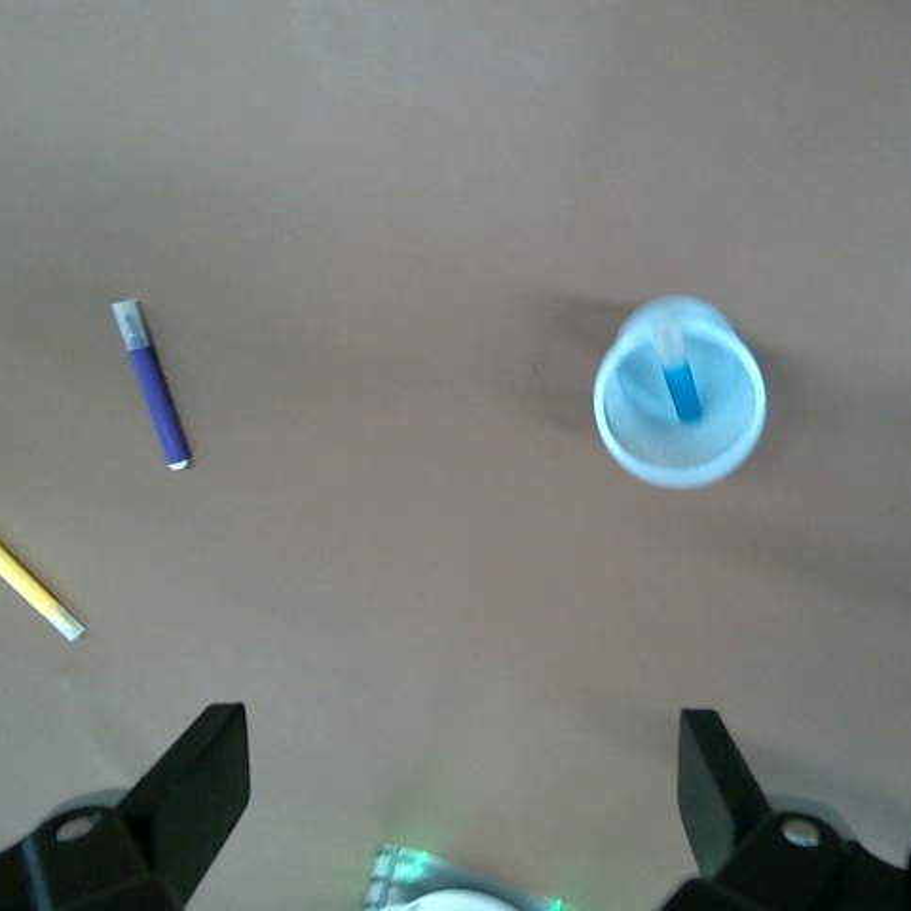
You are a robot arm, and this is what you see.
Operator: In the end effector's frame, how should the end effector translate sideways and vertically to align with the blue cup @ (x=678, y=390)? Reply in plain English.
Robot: Go 10.7 centimeters right and 6.8 centimeters up.
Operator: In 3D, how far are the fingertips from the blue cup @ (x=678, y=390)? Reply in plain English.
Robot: roughly 30.3 centimeters
